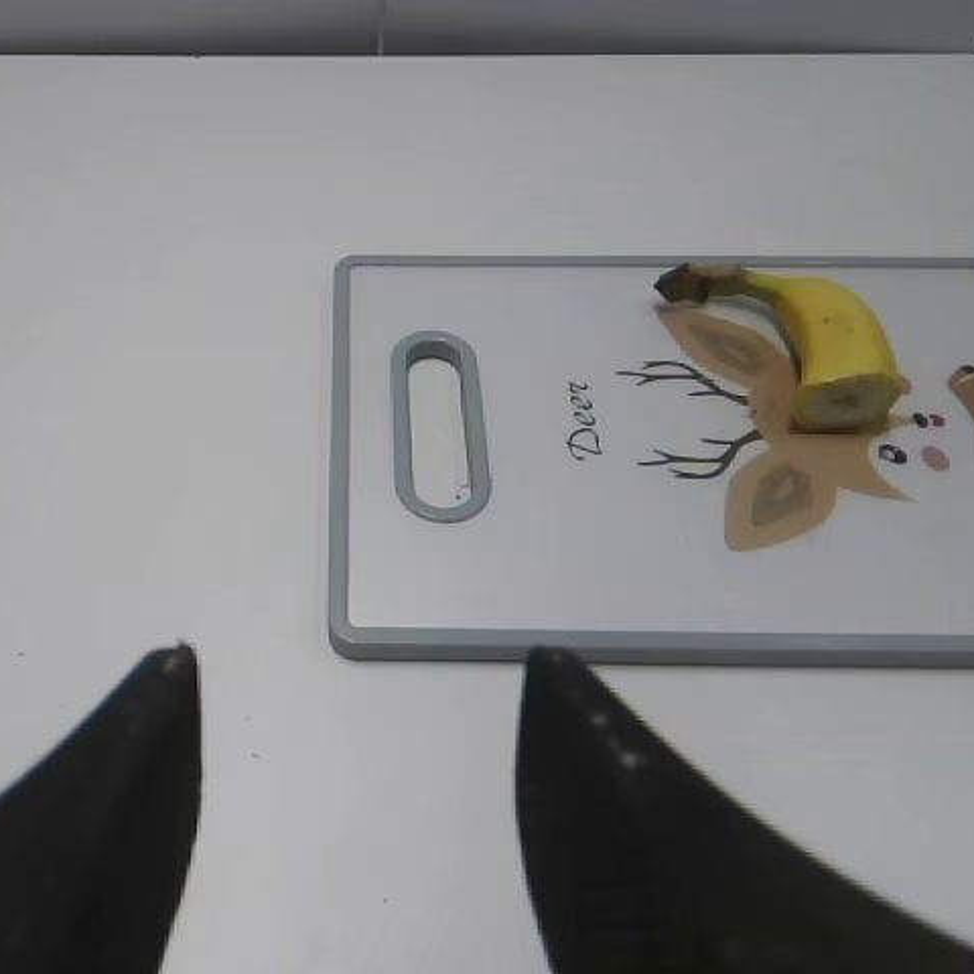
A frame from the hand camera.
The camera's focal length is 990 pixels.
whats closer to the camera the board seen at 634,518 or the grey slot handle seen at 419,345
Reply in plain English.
Depth-wise, of the board seen at 634,518 and the grey slot handle seen at 419,345, the nearer is the board.
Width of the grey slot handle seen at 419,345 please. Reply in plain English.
The physical width of the grey slot handle seen at 419,345 comes out to 39 mm.
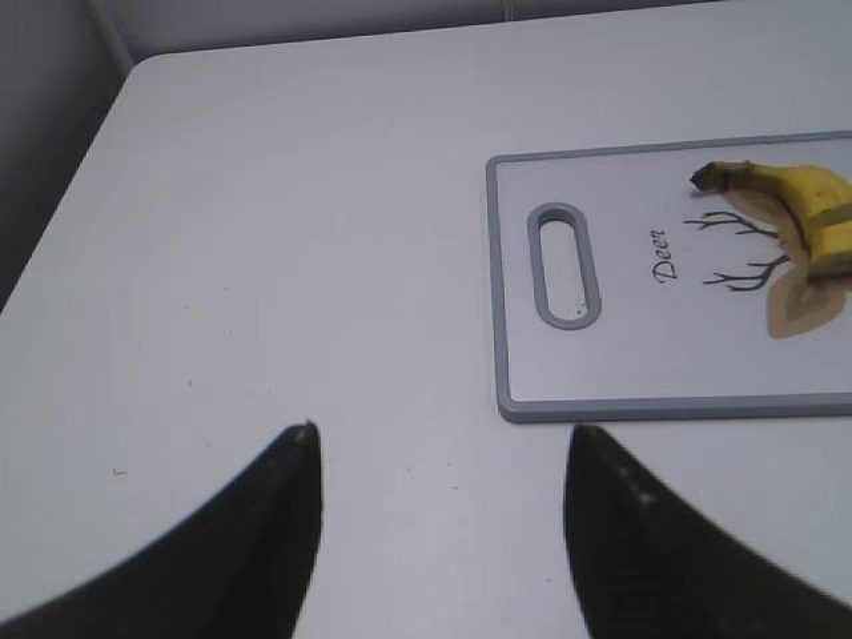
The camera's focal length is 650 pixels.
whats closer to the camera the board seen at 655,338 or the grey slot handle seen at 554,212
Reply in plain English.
Depth-wise, of the board seen at 655,338 and the grey slot handle seen at 554,212, the nearer is the board.
